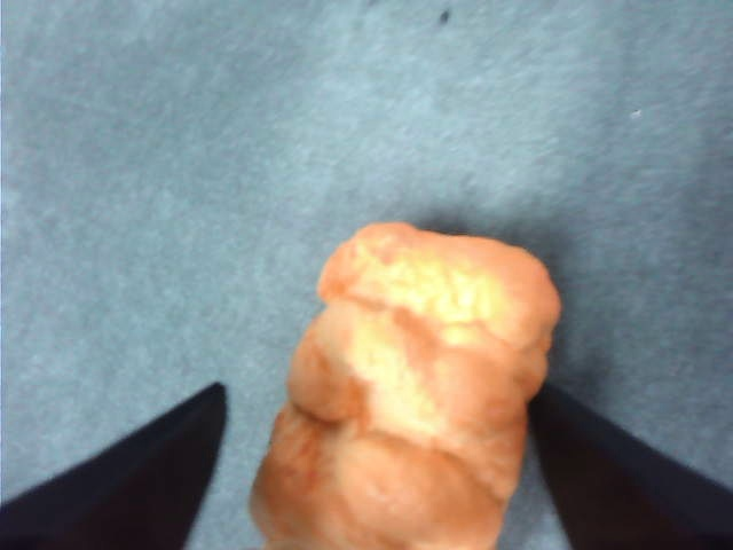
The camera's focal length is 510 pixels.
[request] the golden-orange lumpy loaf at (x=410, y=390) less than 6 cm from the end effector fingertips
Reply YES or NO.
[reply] YES
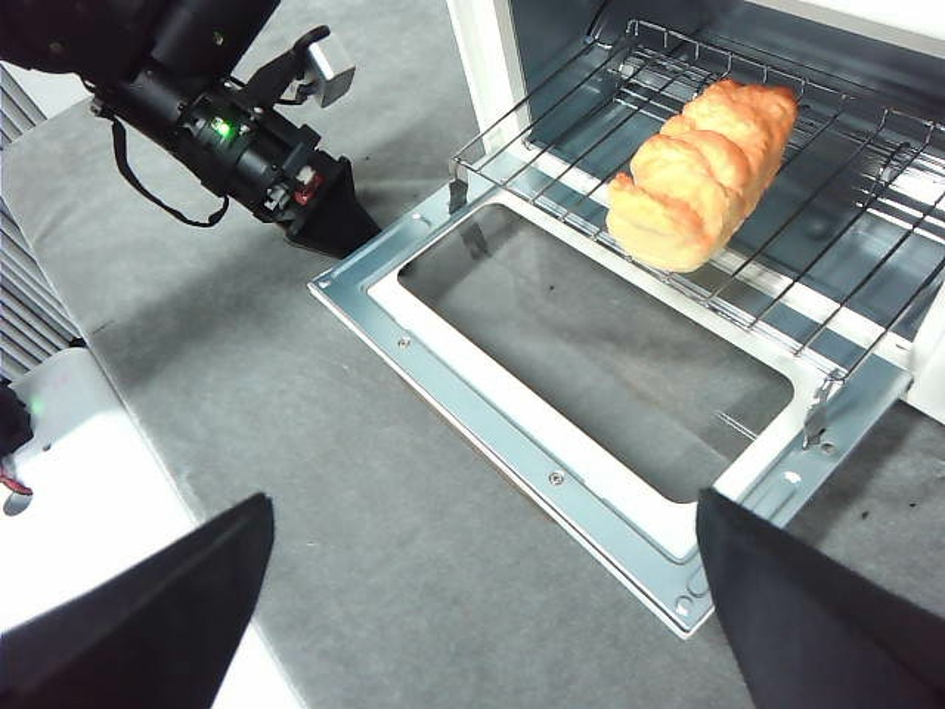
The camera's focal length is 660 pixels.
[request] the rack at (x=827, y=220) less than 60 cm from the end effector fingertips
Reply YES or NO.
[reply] YES
